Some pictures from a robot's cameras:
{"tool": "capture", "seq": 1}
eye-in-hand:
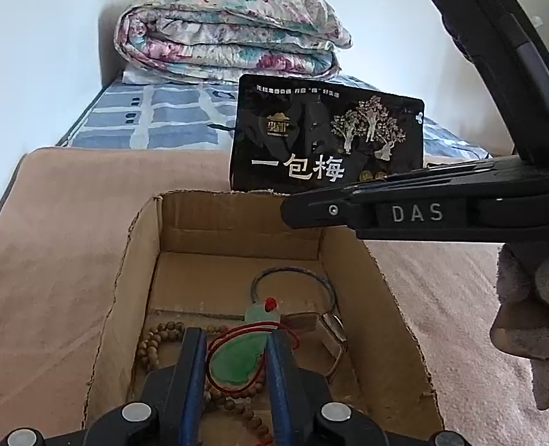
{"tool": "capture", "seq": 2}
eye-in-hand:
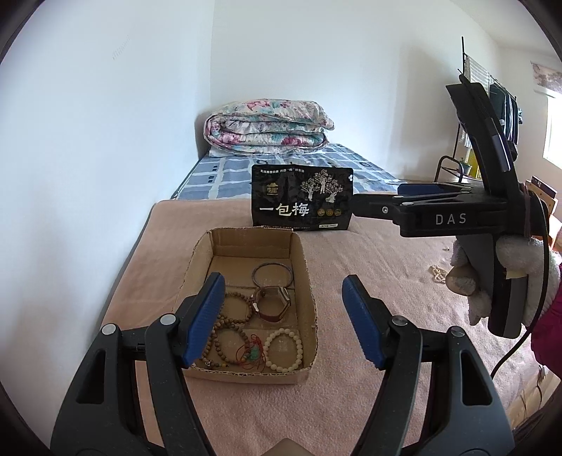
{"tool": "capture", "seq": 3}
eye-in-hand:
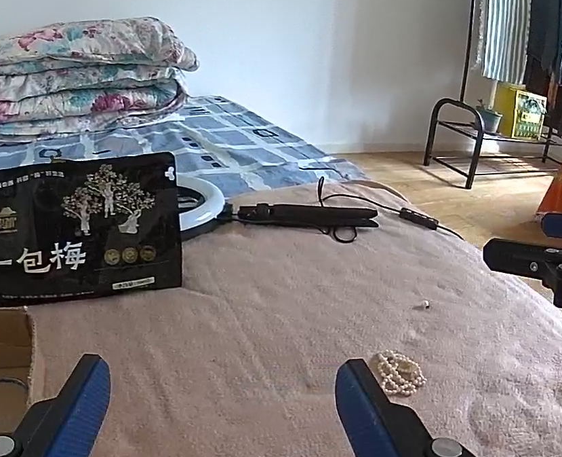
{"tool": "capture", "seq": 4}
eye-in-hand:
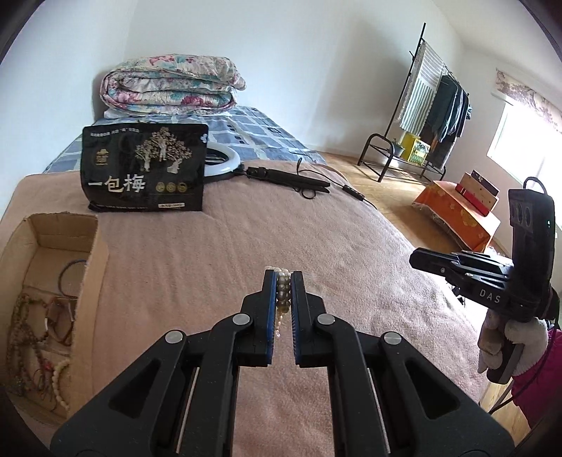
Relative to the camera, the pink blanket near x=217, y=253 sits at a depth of 302 mm.
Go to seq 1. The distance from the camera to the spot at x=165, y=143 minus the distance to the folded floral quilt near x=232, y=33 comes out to -417 mm.
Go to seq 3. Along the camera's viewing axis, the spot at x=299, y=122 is 1932 mm out.
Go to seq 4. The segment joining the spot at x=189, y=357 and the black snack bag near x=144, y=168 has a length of 328 mm.
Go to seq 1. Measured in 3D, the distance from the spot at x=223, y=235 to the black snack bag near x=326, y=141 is 173 mm.
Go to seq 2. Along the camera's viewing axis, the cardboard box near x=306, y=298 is 279 mm out.
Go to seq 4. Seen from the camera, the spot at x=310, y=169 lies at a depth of 638 mm.
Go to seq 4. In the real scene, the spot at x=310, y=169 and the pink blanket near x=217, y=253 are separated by 432 mm, point to point.
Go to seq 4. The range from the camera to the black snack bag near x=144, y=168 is 293 mm.
